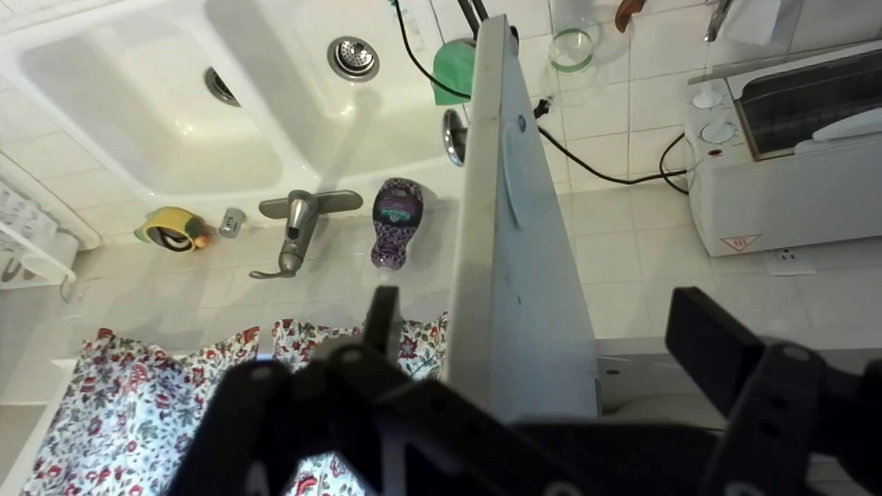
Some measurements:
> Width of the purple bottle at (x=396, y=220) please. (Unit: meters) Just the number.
0.091
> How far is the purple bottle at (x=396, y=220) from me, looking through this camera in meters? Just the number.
1.000
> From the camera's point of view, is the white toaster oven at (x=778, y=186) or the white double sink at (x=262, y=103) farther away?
white double sink
